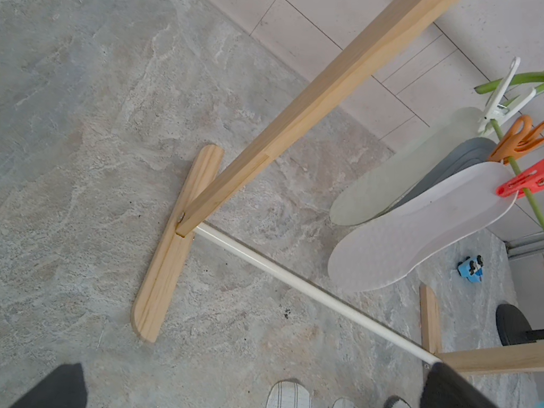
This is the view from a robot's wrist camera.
How far does the red clothespin located at column 541, row 176 sit to either side of the jaws (centimetres)? 22.7 right
Give the along-axis distance from the fingertip plane to the red clothespin located at column 541, row 176. Measure in centimetres. Just the number. 18.5
